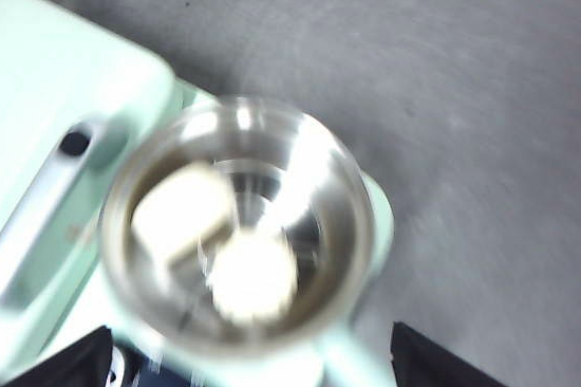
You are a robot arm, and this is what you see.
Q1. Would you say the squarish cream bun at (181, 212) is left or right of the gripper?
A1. Left

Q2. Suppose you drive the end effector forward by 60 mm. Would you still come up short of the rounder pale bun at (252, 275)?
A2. Yes

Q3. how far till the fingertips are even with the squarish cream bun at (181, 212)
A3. 160 mm

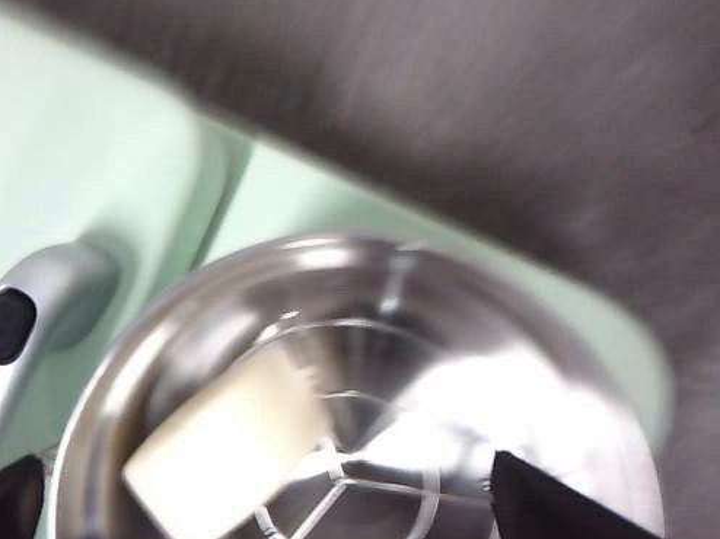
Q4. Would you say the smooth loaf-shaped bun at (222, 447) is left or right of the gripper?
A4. Left

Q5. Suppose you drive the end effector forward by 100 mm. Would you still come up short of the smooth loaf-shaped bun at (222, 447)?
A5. No

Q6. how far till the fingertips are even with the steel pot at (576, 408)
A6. 33 mm

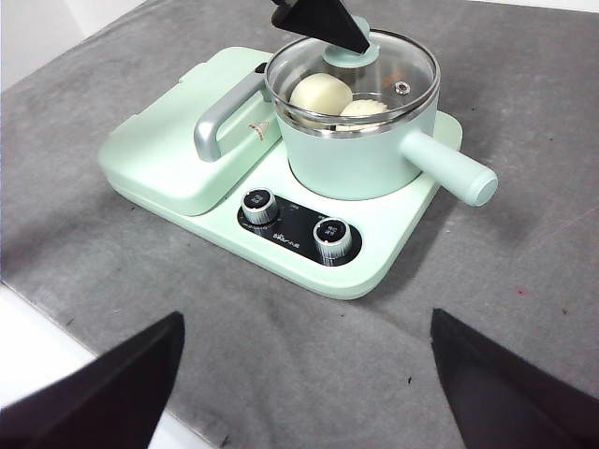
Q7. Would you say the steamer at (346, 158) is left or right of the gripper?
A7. Right

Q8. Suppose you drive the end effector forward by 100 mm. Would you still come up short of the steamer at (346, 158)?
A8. Yes

